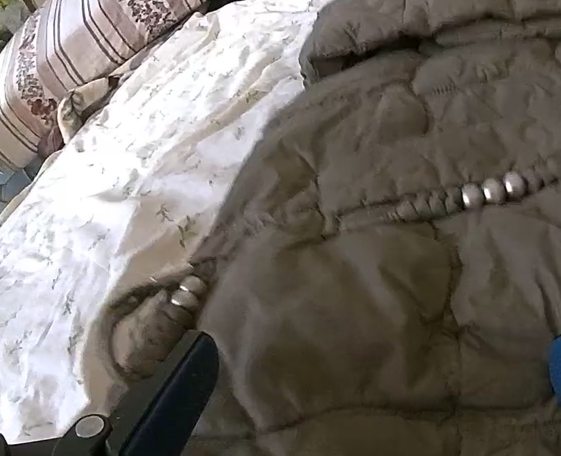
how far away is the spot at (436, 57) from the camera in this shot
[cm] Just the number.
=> 26.1
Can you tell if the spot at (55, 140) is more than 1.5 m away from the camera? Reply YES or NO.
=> NO
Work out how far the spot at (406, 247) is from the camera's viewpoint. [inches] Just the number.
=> 5.8
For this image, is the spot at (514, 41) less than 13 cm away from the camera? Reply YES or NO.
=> NO
